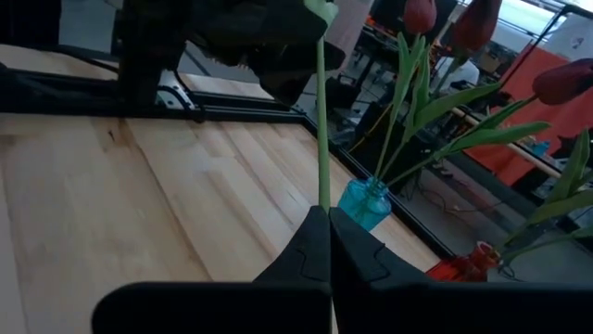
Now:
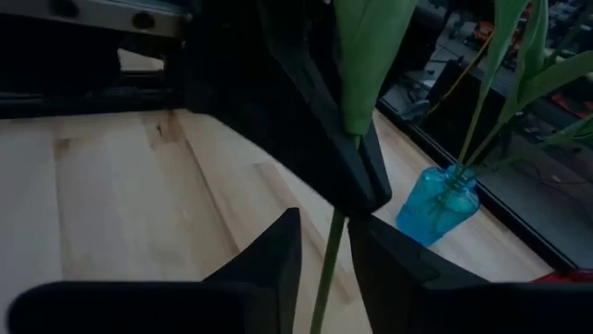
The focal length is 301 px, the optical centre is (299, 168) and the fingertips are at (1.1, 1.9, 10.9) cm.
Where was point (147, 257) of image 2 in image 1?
[104, 249]
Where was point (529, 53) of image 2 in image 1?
[419, 91]
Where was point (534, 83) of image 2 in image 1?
[423, 112]
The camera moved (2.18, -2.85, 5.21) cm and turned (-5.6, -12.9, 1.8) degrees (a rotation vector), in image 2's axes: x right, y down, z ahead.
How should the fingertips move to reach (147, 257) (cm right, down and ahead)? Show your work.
Match in image 1: (104, 249)
Lens distortion: small
Corrected for the turn = (104, 249) rotated by (5.6, 12.9, -1.8) degrees = (194, 216)
Disparity in x = 194 − 147 = 47 px
Pixels from centre = 194 − 299 = -105 px
Depth = (focal length × move right − pixels from centre × move ahead) ÷ disparity = (301 × 2.18 − (-105) × 5.21) ÷ 47 = (656.18 − (-547.05)) ÷ 47 = 1203.23 ÷ 47 = 25.6 cm
Right of the camera = (x − centre x) × depth ÷ focal length = (147 − 299) × 25.6 ÷ 301 = -12.9 cm
Down from the camera = (y − centre y) × depth ÷ focal length = (257 − 168) × 25.6 ÷ 301 = 7.6 cm
Offset = (right, down, depth) − fingertips = (-12.9, 7.6, 25.6) − (1.1, 1.9, 10.9) = (-14.0, 5.7, 14.7) cm
Between the fingers? no
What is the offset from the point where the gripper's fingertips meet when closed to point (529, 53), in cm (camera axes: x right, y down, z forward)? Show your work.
Match in image 1: (419, 91)
Lens distortion: small, but the parallax is too slight for a reliable depth
Estimated depth ≈ 22.3 cm
Right of the camera ≈ 17.3 cm
Down from the camera ≈ -8.6 cm
Offset = (right, down, depth) − fingertips = (17.3, -8.6, 22.3) − (1.1, 1.9, 10.9) = (16.2, -10.5, 11.4) cm
Between the fingers? no
